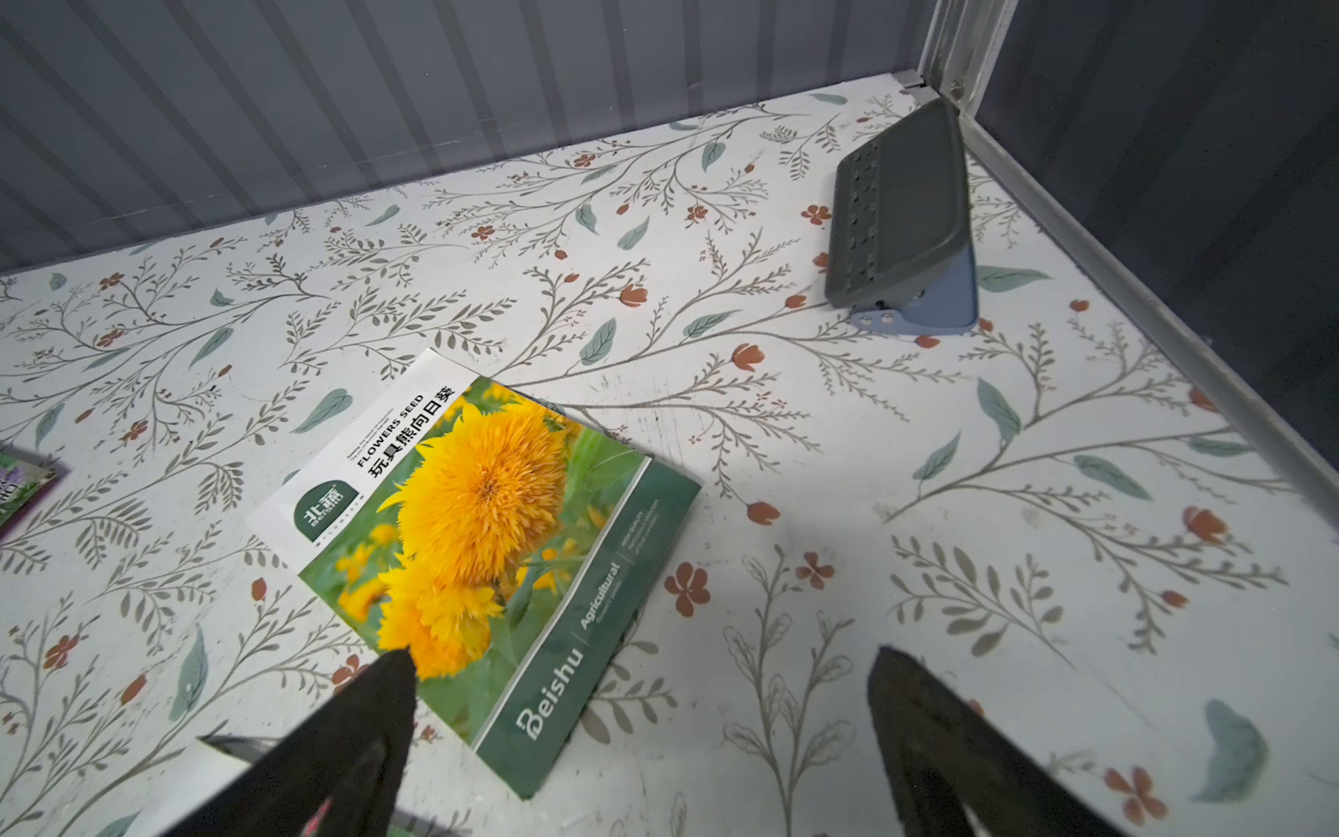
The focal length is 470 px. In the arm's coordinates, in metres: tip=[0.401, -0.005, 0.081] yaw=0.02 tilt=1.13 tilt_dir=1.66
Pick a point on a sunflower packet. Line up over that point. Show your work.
Sunflower packet: at (493, 552)
Spot straight below the gripper: (680, 723)
Error right in the image ≈ -0.075 m
Error up in the image ≈ 0.056 m
Image right, in the arm's axes = (cos(yaw), sin(yaw)) = (cos(0.02), sin(0.02)) = (1.000, 0.020)
Image up, in the arm's axes = (-sin(yaw), cos(yaw)) = (-0.020, 1.000)
Move = error right * image right + error up * image up = -0.075 * (1.000, 0.020) + 0.056 * (-0.020, 1.000) = (-0.076, 0.054) m
New position = tip + move = (0.401, -0.005) + (-0.076, 0.054) = (0.325, 0.049) m
Distance to move = sqrt((-0.076)^2 + 0.054^2) = 0.093 m
Already lined up (within 0.02 m)? 0.093 >= 0.02, so no
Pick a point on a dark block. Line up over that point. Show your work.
Dark block: at (897, 210)
Spot straight below the gripper: (680, 723)
Error right in the image ≈ 0.113 m
Error up in the image ≈ 0.188 m
Image right, in the arm's axes = (cos(yaw), sin(yaw)) = (cos(0.02), sin(0.02)) = (1.000, 0.020)
Image up, in the arm's axes = (-sin(yaw), cos(yaw)) = (-0.020, 1.000)
Move = error right * image right + error up * image up = 0.113 * (1.000, 0.020) + 0.188 * (-0.020, 1.000) = (0.109, 0.190) m
New position = tip + move = (0.401, -0.005) + (0.109, 0.190) = (0.510, 0.185) m
Distance to move = sqrt(0.109^2 + 0.190^2) = 0.219 m
Already lined up (within 0.02 m)? 0.219 >= 0.02, so no
